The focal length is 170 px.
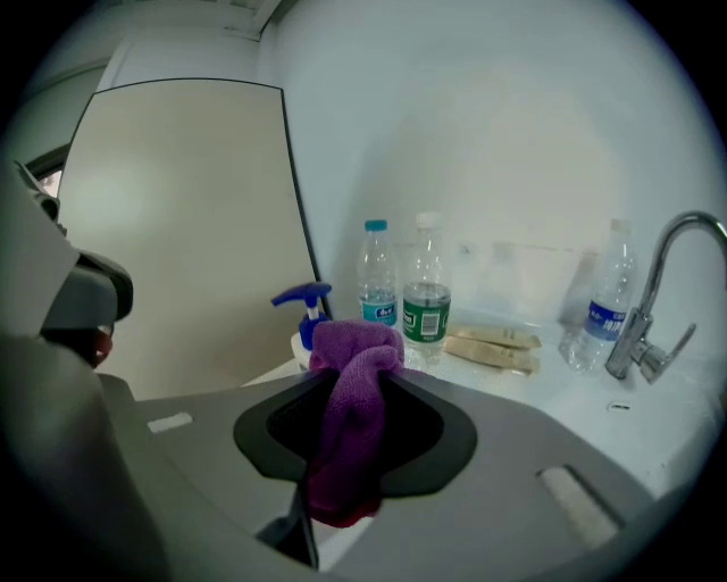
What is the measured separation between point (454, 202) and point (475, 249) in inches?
3.88

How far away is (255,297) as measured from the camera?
50.2cm

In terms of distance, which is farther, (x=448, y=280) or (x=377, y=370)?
(x=448, y=280)

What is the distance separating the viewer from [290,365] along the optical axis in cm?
25.2

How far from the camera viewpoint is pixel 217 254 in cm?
42.9

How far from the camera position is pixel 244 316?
478mm

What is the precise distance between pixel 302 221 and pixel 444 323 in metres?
0.627

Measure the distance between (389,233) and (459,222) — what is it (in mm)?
168

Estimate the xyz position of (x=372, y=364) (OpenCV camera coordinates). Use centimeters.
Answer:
(0.5, 4.4, 9.2)

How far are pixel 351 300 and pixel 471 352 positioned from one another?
0.400m

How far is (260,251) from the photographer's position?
20.32 inches

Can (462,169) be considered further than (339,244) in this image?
No

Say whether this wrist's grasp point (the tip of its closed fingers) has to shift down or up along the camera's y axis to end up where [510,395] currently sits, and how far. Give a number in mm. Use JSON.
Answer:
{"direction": "down", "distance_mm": 98}

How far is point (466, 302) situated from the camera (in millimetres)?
330

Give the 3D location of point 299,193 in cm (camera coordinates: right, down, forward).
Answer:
(-25.3, -36.8, 60.4)

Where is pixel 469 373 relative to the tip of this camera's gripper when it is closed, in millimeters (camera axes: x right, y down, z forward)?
(172, 81, 120)

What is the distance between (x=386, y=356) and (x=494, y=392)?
21.8 cm

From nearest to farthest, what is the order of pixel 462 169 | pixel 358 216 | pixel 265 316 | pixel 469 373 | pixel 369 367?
pixel 369 367
pixel 469 373
pixel 462 169
pixel 358 216
pixel 265 316

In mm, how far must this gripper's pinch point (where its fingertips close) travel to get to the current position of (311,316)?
59

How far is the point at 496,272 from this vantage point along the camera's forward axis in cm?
27.5

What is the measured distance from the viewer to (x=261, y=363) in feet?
1.649

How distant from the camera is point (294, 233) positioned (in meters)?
0.592

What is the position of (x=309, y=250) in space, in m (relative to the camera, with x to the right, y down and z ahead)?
(-0.213, -0.145, 0.652)

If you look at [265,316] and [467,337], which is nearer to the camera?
[467,337]

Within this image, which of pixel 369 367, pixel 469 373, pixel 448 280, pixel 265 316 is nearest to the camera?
pixel 369 367

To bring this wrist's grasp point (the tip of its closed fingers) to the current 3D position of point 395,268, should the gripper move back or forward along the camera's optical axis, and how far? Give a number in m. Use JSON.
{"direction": "forward", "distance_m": 0.139}

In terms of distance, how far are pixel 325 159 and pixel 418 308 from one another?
1.789 ft
